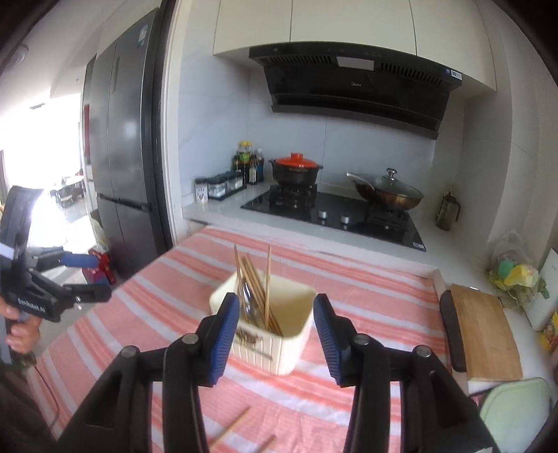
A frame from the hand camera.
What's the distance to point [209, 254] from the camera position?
About 26 inches.
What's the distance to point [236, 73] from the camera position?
About 35 inches.
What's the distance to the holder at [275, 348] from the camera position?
About 12 inches.
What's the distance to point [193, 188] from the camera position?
About 36 inches.
